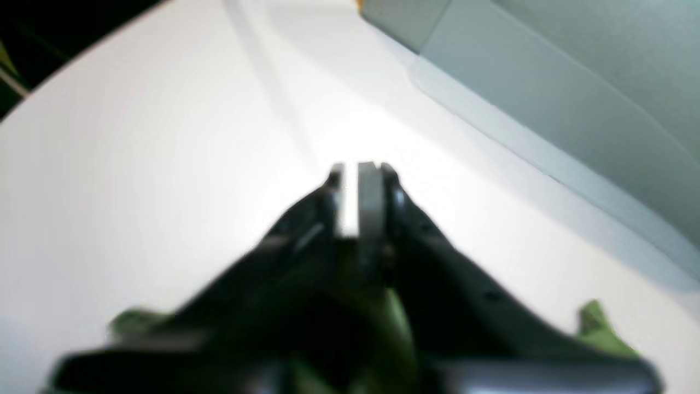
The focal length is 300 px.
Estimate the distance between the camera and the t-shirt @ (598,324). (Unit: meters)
0.273 m
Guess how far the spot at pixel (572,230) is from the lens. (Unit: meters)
0.328 m
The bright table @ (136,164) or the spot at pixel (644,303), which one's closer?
the bright table @ (136,164)
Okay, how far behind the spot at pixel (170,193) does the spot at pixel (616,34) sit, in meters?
0.062 m
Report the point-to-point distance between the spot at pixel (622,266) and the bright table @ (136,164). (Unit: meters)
0.484 m
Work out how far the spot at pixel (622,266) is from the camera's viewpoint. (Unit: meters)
0.325 m
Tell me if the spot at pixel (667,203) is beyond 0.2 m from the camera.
yes
